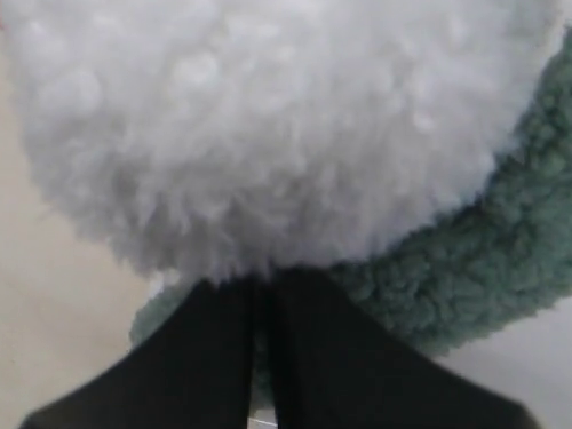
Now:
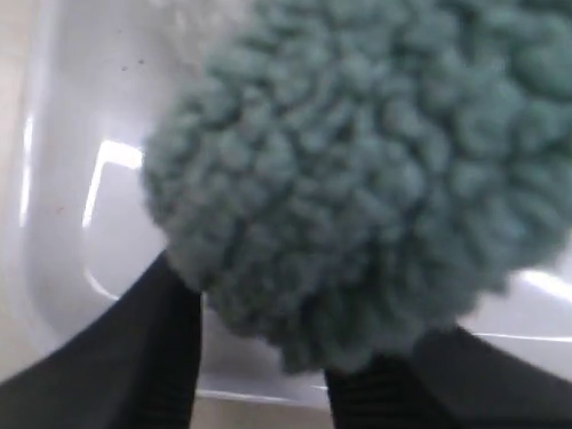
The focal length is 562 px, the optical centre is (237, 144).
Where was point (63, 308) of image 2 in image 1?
hidden
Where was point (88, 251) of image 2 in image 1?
hidden
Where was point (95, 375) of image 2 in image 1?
on the gripper
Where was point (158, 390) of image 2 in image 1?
on the gripper
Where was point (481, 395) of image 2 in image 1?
on the gripper
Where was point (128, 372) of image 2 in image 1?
on the gripper
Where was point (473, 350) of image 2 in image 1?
on the gripper
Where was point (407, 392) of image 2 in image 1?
on the gripper
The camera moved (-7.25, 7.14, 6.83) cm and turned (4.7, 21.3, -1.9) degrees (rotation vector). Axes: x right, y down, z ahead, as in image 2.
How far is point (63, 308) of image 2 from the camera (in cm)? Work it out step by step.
Same point in image 1: hidden, so can't triangulate
Depth: about 14.4 cm
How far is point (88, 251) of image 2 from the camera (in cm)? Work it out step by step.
Same point in image 1: hidden, so can't triangulate
Depth: about 14.8 cm
